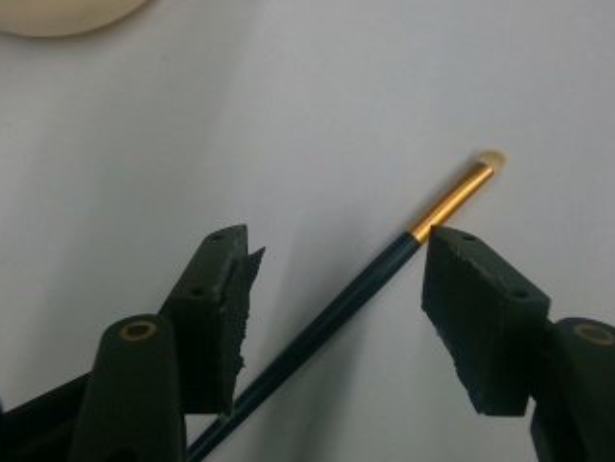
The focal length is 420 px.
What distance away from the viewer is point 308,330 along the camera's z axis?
133 millimetres

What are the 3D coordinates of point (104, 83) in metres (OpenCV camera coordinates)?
(-0.074, -0.054, 0.150)

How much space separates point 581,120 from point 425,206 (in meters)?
0.07

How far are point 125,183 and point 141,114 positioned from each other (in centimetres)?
2.6

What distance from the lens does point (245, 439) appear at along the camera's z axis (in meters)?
0.13

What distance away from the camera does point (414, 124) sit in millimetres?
150

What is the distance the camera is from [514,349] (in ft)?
0.23

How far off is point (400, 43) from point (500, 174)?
2.39 inches

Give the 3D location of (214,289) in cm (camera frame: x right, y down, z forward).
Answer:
(-1.7, 1.0, 7.4)

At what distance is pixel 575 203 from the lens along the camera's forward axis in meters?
0.15

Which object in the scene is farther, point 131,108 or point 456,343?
point 131,108

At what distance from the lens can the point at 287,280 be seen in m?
0.14

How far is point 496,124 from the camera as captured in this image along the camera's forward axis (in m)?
0.15

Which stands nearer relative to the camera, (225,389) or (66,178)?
(225,389)

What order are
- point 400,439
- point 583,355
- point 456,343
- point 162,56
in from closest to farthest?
1. point 583,355
2. point 456,343
3. point 400,439
4. point 162,56

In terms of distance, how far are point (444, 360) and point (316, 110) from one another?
0.10m

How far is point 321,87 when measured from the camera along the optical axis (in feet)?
0.50

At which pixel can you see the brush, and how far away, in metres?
(356, 297), 0.134 metres
